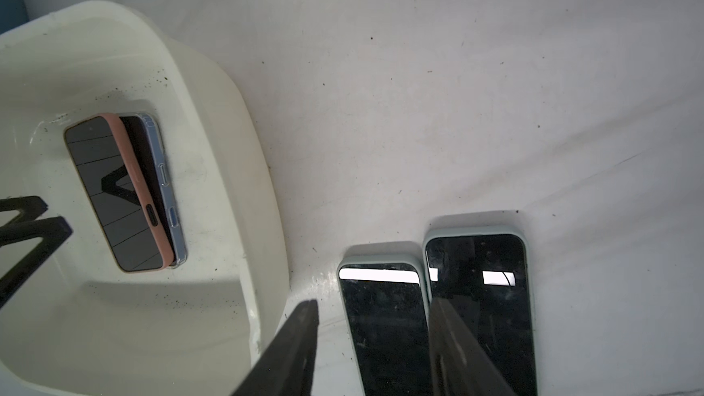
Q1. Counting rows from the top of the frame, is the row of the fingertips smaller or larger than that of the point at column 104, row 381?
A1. The row number is smaller for the fingertips.

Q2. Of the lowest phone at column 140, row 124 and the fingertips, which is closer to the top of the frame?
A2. The lowest phone at column 140, row 124 is nearer the top of the frame than the fingertips.

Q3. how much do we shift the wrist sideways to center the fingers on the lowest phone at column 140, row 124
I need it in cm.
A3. My estimate is 22.3 cm left.

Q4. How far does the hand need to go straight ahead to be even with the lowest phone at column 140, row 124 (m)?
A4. Estimated 0.178 m.

